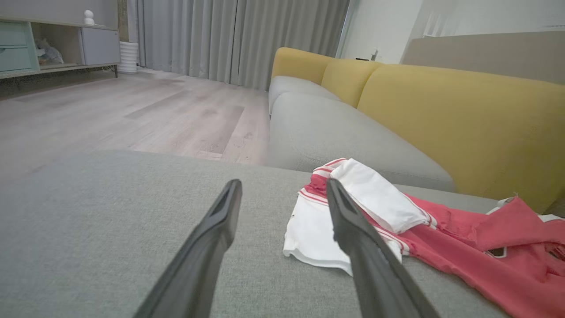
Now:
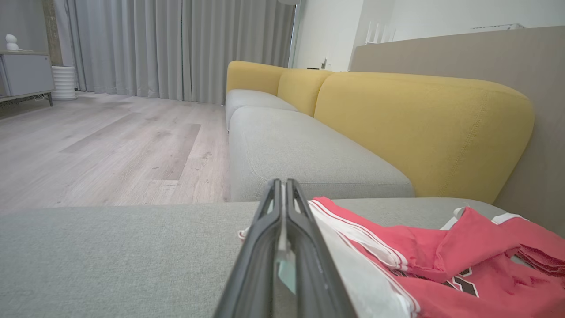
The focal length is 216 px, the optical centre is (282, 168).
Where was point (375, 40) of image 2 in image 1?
[434, 34]
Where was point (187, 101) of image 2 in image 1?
[233, 85]
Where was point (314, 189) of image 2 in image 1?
hidden
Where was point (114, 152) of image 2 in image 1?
[168, 123]
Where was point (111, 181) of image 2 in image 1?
[165, 147]
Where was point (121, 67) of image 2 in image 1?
[177, 47]
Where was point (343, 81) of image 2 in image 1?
[393, 73]
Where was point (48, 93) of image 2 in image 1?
[115, 66]
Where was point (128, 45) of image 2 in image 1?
[185, 26]
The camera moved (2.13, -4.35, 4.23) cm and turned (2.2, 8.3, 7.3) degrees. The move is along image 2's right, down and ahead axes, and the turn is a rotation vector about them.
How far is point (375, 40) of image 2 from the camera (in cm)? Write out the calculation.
In image 1: (434, 34)
Lens distortion: too large to triangulate
Depth ≈ 163.4 cm
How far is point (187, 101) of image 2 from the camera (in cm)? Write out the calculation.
In image 1: (233, 85)
Lens distortion: small
Without the rotation = (233, 85) rotated by (-2.2, -8.3, -7.3) degrees = (190, 100)
Shift in x = 190 - 187 = 3 px, too small to triangulate
Depth ≈ 321.6 cm
